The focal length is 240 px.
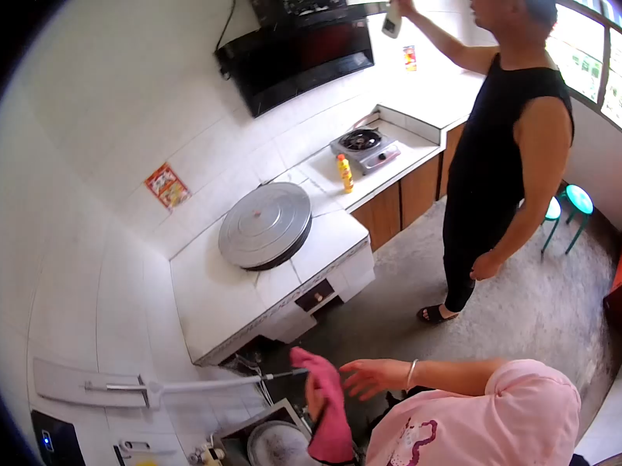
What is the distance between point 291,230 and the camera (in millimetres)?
1165

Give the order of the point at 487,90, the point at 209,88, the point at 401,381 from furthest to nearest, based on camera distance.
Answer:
the point at 209,88 > the point at 487,90 > the point at 401,381

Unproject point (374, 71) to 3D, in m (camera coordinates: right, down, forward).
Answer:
(0.465, -1.315, 1.562)

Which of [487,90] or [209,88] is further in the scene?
[209,88]

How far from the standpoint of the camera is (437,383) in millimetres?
331

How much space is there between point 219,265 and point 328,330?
94.9 cm

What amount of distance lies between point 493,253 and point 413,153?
91.5cm

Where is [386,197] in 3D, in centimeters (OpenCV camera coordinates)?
(47.6, -22.9, 146.7)

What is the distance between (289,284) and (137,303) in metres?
0.814

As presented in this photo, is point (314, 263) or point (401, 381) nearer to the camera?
point (401, 381)

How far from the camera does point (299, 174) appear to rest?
5.119 ft

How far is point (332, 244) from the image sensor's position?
1136 mm

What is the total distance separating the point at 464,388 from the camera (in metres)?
0.313

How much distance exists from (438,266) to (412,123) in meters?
0.998

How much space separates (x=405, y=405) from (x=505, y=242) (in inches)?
20.66

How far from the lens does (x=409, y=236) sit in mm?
1711

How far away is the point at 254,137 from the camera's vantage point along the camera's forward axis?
1.313 m

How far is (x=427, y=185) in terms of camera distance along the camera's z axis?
1.565m

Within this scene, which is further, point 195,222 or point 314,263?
point 195,222

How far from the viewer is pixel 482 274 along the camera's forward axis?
65.7 centimetres

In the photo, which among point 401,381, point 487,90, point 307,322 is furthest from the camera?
point 307,322

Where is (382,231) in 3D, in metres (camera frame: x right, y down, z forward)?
(0.518, -0.015, 1.691)

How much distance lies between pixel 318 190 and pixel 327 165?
25.0 cm
